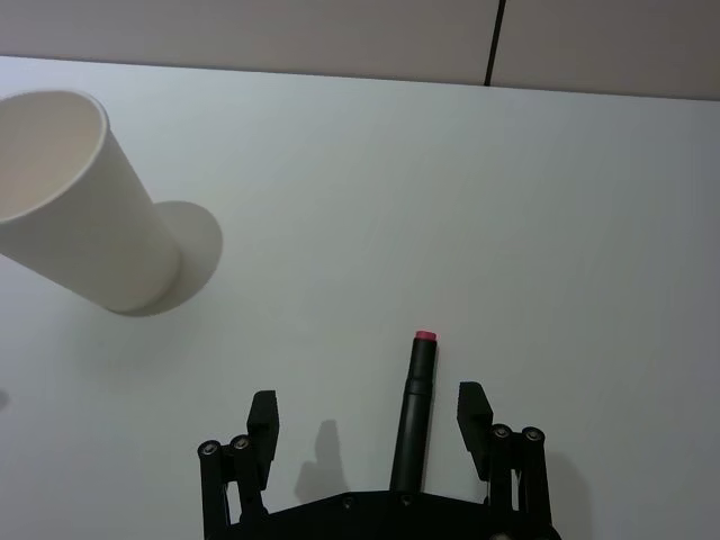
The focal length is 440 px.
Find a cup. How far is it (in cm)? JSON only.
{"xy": [81, 222], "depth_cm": 20.3}
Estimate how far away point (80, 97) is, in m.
0.218
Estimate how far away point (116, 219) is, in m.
0.220
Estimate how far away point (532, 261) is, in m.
0.276
